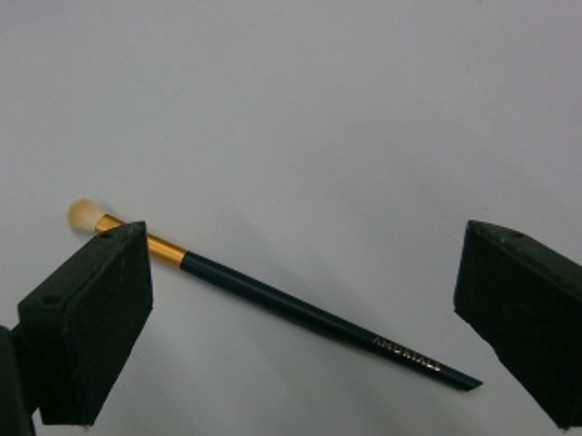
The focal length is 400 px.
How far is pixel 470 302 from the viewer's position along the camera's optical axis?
0.094m

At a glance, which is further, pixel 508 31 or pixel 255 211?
pixel 508 31

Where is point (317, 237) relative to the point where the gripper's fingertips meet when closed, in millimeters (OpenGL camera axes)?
(8, -1, -42)

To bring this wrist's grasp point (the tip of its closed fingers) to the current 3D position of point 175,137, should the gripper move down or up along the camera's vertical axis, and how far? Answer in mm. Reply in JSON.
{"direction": "up", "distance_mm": 42}

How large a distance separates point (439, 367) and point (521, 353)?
5.7 cm

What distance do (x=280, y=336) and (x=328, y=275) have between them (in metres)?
0.029

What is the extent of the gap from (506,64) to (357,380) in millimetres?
183

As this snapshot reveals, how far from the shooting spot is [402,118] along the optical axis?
189 millimetres

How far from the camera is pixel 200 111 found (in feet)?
0.590

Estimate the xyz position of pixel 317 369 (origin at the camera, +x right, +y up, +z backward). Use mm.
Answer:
(9, -50, -132)

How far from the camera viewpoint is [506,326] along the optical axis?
8.4 centimetres

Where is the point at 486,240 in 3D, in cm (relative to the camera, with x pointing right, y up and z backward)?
(4.2, -0.5, -8.8)

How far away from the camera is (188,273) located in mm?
143

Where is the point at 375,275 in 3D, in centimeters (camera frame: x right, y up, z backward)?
(3.1, -2.1, -15.0)

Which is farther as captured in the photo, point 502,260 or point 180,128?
point 180,128

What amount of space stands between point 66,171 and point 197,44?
0.094m

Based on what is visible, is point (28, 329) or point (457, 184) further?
point (457, 184)

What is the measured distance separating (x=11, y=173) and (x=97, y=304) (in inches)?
4.84

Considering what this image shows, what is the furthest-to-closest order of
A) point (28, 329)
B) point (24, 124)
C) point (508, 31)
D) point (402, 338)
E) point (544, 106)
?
point (508, 31) → point (544, 106) → point (24, 124) → point (402, 338) → point (28, 329)

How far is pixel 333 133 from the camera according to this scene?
18.1cm

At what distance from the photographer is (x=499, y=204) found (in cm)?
17.0

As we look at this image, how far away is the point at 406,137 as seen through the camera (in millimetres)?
184

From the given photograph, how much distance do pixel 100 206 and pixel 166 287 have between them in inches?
1.75

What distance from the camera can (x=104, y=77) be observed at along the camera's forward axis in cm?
18.5

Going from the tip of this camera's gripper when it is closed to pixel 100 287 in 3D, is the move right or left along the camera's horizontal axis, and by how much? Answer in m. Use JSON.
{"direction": "left", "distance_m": 0.037}

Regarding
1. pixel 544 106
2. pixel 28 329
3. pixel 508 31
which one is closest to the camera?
pixel 28 329

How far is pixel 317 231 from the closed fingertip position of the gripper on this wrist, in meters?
0.044
